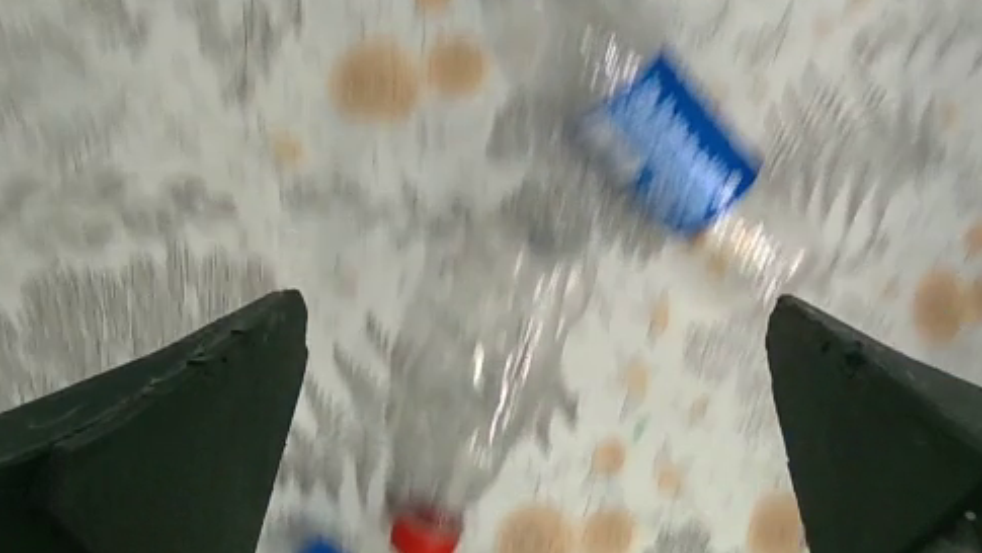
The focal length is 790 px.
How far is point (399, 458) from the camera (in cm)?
36.9
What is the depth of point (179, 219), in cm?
34.1
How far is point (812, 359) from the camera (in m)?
0.12
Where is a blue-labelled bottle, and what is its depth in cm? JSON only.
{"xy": [669, 140], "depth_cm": 36.3}
